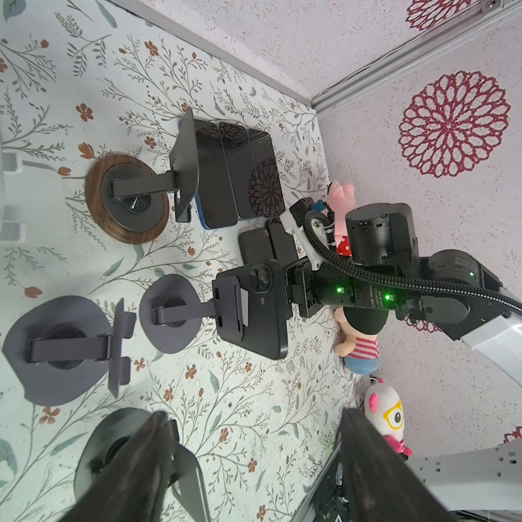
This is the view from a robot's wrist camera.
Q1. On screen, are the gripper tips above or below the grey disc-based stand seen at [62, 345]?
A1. Below

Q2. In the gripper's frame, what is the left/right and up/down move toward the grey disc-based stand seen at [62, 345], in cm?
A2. Left by 15.2 cm / down by 7.2 cm

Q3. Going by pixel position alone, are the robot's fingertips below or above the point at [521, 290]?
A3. Below

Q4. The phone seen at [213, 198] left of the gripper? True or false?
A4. True

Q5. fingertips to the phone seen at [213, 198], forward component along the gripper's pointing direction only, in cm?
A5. 35.0 cm

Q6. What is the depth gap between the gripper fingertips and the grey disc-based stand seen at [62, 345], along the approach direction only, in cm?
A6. 11.7 cm

